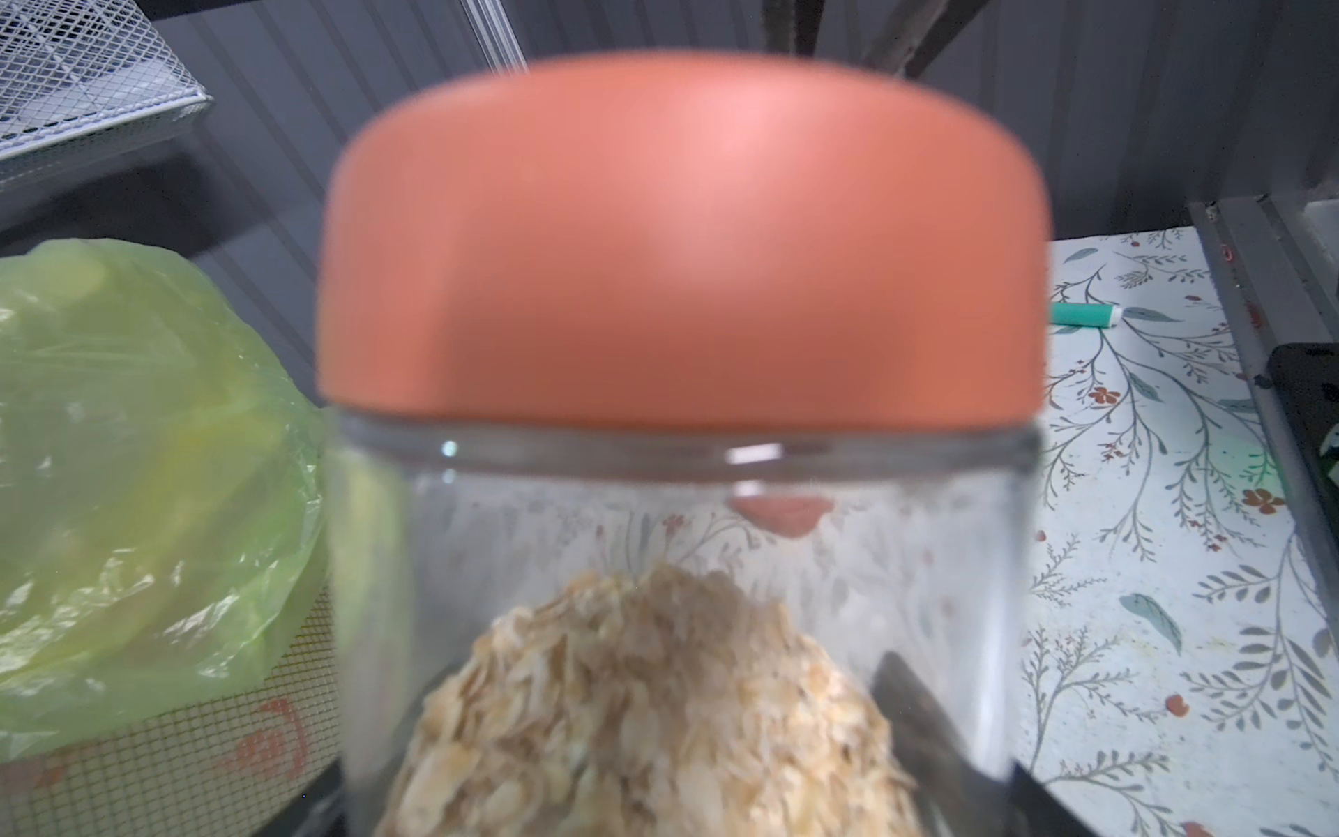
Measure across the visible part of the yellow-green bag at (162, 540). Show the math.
Actual span ≈ 16.0 cm
Edges: (162, 250), (162, 711)
Apparent span = 711 - 250 = 461 px
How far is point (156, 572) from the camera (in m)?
0.14
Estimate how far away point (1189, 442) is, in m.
0.28
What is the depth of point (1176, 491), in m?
0.27
